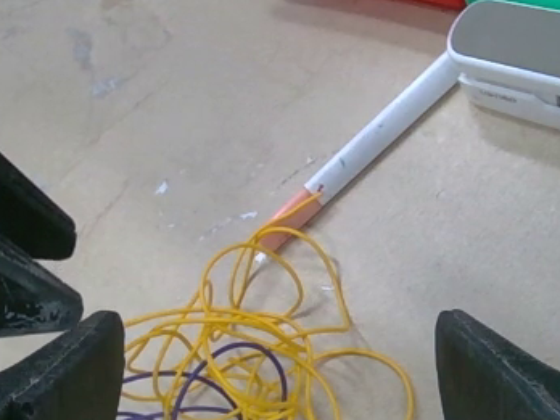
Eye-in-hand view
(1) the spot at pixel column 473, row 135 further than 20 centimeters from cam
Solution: Yes
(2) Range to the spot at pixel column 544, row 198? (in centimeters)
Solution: Roughly 26.3 centimeters from the viewpoint.
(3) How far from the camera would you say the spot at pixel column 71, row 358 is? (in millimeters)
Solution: Roughly 113 millimeters from the viewpoint.
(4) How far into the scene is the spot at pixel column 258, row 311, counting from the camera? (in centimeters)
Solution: The spot at pixel column 258, row 311 sits about 29.4 centimeters away.
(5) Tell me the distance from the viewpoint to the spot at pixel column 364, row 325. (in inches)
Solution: About 10.8 inches from the camera.
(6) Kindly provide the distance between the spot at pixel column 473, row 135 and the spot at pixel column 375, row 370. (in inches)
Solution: 4.1 inches or so.
